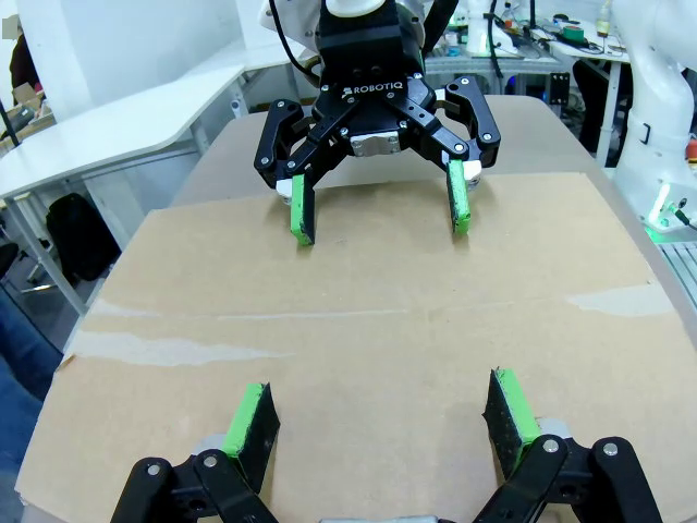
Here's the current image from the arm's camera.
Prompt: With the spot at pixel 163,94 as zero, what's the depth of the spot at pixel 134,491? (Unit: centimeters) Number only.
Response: -96.0

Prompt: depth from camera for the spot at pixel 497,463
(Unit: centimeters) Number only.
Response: 12.4

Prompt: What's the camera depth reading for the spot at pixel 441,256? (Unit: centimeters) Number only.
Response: 20.2

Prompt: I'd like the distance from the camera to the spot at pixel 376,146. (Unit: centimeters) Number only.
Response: 22.7

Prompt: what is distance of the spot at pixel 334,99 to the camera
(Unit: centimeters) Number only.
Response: 22.8

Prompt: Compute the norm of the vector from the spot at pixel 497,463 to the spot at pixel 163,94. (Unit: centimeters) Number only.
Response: 129.6

